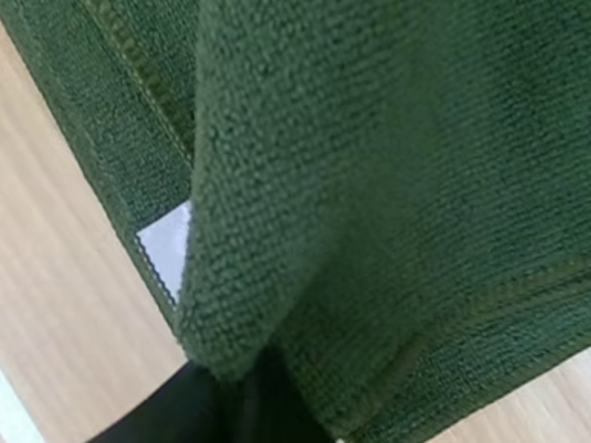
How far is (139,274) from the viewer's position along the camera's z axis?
0.574 feet

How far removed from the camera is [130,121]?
0.549ft

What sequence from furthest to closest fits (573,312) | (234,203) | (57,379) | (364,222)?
(57,379) > (573,312) > (364,222) > (234,203)

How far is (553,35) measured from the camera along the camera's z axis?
0.150 m

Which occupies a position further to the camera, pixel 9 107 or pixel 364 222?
pixel 9 107

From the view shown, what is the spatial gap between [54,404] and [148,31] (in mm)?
116

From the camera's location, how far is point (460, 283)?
156mm

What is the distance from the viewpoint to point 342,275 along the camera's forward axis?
0.138 metres

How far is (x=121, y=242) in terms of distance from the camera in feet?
0.573

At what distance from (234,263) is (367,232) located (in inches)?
1.51

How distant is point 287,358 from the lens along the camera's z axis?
0.444ft

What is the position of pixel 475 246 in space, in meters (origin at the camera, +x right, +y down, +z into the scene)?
(0.047, 0.007, 0.155)

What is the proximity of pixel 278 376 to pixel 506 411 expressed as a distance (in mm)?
87

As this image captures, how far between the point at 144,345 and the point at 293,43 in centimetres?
10.8

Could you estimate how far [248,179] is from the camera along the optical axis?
0.112 m

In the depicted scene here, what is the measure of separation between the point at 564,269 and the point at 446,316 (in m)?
0.034

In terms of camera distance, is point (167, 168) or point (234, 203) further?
point (167, 168)

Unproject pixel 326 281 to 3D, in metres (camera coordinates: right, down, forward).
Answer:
(0.007, 0.014, 0.136)

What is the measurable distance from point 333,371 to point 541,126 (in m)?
0.083

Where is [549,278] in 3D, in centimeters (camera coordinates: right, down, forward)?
(6.8, 1.5, 15.6)

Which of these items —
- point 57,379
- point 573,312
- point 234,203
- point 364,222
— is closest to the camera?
point 234,203

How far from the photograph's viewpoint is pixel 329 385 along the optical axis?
0.145 m

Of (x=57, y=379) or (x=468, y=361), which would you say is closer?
(x=468, y=361)
